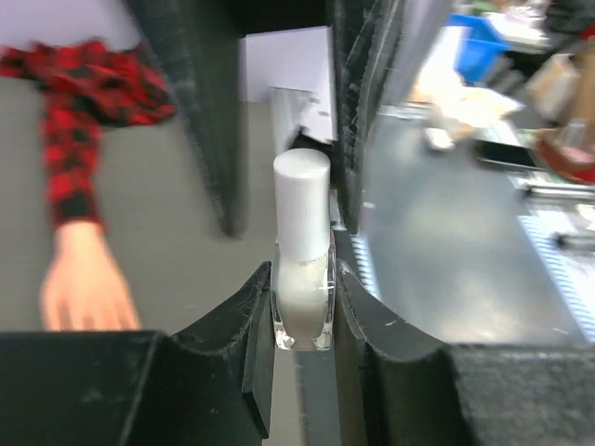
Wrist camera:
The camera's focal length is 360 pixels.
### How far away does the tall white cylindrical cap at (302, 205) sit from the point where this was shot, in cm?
That's 9.9 cm.

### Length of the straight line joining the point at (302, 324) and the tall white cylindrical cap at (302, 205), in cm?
Close to 4.1 cm.

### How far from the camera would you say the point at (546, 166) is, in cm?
81.9 cm or so.

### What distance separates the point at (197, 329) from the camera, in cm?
Somewhere near 8.2 cm.

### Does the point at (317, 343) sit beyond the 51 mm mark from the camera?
yes

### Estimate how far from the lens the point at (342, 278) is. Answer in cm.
Close to 12.4 cm.

